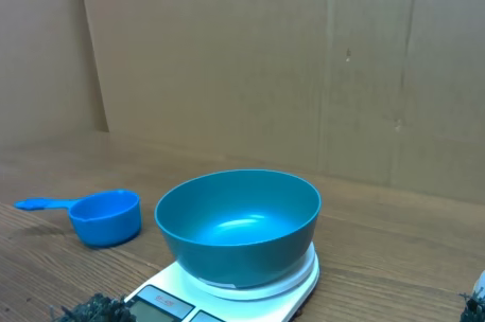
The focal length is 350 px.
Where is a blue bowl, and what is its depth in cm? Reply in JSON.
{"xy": [236, 217], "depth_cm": 43.2}
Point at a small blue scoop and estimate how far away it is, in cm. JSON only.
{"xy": [113, 229], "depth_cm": 44.6}
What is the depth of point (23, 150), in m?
0.842
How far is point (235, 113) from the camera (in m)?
0.754
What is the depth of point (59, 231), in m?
0.496
